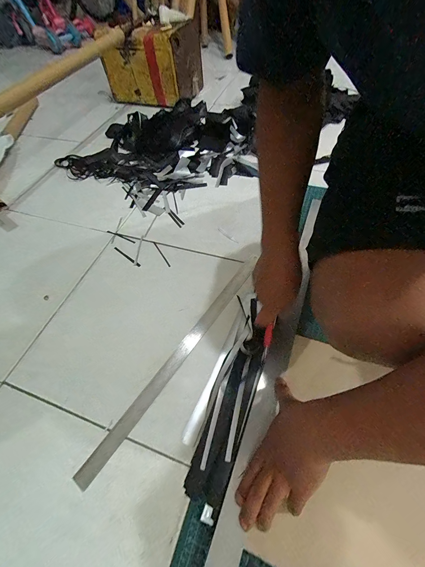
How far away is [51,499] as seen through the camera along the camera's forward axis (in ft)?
1.21

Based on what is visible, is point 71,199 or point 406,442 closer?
point 406,442

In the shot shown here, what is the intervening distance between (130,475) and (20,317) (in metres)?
0.40

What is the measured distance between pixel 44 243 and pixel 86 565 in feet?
2.10

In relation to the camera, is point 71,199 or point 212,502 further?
point 71,199

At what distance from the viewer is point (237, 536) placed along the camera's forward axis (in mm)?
313

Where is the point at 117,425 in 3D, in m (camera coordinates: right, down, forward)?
(-0.158, 0.235, 0.416)

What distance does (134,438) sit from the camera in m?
0.40

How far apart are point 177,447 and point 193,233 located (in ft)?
1.55

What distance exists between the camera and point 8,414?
0.44m

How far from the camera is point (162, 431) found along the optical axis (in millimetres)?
406

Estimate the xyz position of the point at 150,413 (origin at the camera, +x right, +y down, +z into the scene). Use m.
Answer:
(-0.104, 0.219, 0.422)

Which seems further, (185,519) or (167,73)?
(167,73)

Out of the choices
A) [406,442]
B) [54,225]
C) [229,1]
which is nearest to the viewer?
[406,442]

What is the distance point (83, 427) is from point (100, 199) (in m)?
0.60

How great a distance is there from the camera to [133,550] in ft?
1.09

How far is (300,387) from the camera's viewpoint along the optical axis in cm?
40.5

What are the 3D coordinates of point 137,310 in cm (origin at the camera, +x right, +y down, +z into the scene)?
(-16.1, 5.7, 53.9)

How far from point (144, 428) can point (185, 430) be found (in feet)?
0.23

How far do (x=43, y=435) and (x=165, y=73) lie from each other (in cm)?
121.5

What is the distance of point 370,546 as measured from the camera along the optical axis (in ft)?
0.98

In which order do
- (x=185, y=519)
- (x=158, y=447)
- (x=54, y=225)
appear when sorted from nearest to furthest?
1. (x=185, y=519)
2. (x=158, y=447)
3. (x=54, y=225)

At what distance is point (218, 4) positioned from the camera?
136.7cm
